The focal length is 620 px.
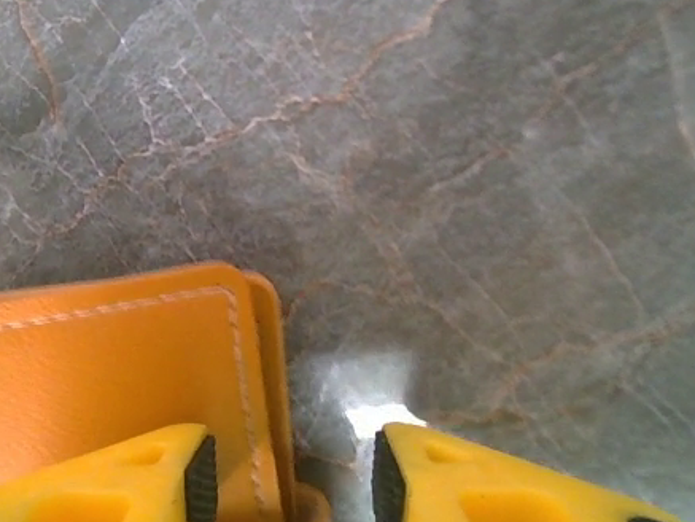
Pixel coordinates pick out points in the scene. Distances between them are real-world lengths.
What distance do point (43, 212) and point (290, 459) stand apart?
0.212 feet

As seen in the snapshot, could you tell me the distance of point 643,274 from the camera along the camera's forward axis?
86mm

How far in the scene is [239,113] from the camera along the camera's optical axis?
0.311 feet

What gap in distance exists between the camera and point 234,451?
0.306ft

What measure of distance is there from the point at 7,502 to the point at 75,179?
61 mm

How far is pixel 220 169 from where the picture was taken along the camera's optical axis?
0.099 meters

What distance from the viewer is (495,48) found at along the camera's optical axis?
81 millimetres

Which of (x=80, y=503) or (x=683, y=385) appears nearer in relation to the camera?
(x=80, y=503)

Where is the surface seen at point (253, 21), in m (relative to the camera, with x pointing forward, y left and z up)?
(0.089, 0.014, 0.035)

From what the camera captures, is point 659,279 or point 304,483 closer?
point 659,279

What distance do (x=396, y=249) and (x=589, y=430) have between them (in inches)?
1.51

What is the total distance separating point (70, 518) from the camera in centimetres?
7.0

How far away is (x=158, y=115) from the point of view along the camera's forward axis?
0.099 metres

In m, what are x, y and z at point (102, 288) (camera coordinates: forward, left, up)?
(0.084, 0.034, -0.004)

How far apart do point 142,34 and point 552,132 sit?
0.064 metres

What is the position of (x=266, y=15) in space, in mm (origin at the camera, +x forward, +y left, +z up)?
(88, 12, 36)

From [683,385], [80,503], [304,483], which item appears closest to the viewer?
[80,503]

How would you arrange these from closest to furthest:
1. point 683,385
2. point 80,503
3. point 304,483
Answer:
point 80,503
point 683,385
point 304,483

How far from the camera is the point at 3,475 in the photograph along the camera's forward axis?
89mm

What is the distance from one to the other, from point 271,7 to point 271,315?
46 mm

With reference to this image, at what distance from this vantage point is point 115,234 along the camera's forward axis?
11.0 cm
